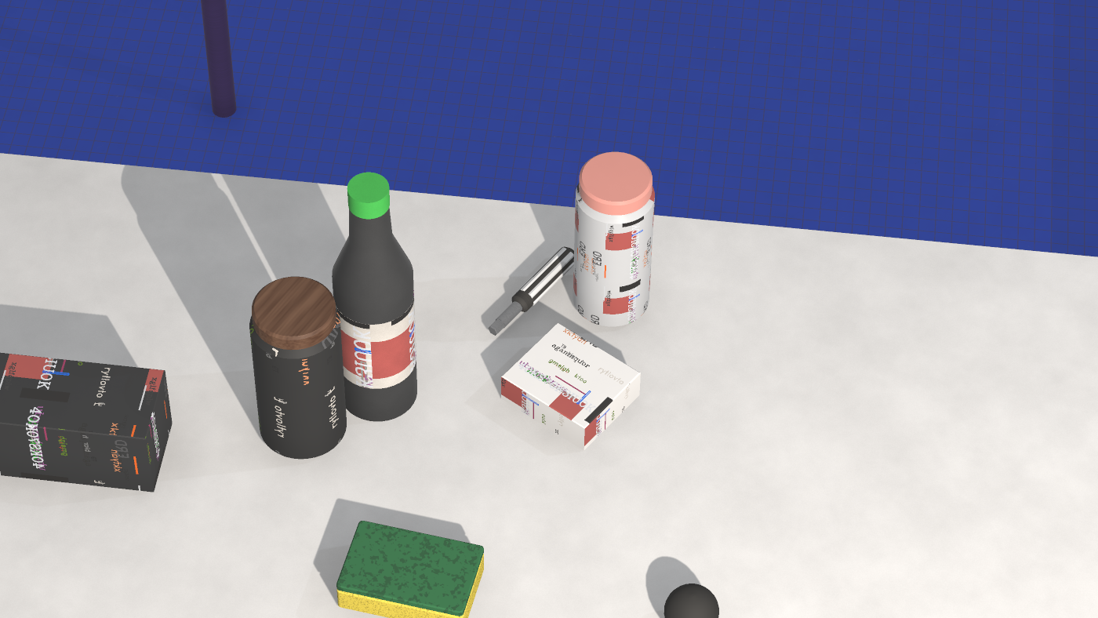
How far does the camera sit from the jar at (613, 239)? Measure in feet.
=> About 7.5 feet.
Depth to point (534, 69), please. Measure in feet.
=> About 11.6 feet.
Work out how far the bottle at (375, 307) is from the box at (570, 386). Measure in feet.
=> About 0.6 feet.
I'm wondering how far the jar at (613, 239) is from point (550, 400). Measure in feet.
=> About 0.4 feet.
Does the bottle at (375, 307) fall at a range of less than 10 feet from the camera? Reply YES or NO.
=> YES.
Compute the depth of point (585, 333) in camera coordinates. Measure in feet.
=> About 7.8 feet.
